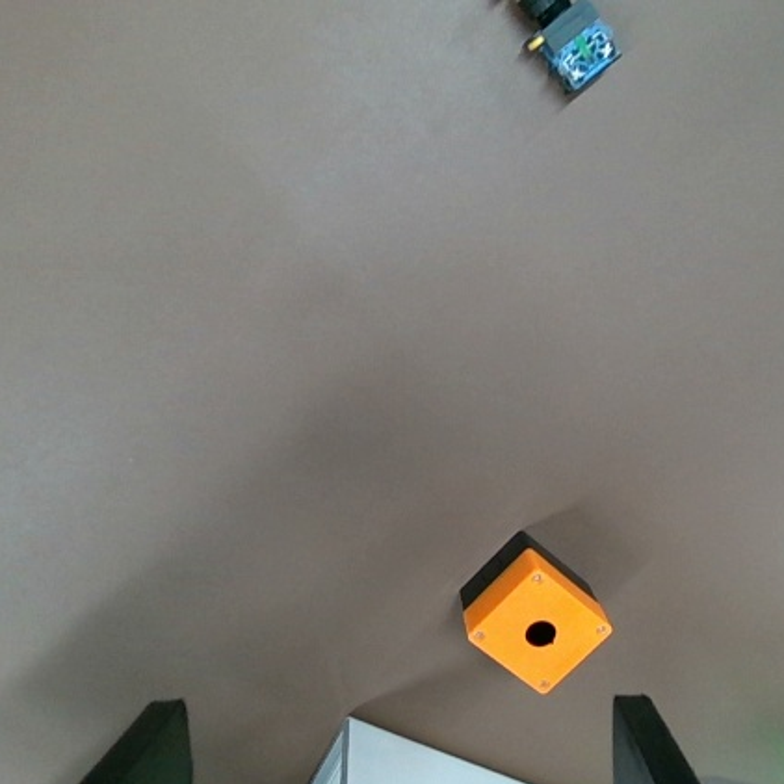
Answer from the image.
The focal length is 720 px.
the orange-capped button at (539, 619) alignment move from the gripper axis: 77 mm right, 96 mm down
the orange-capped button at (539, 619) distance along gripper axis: 322 mm
